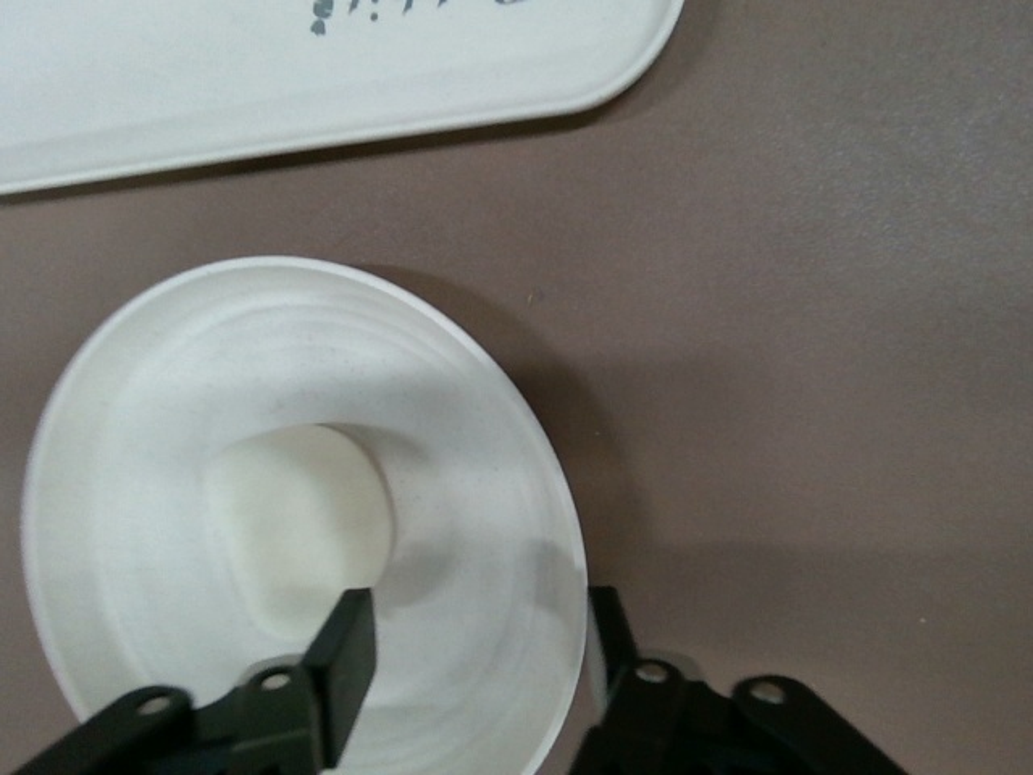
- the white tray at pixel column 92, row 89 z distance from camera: 218mm
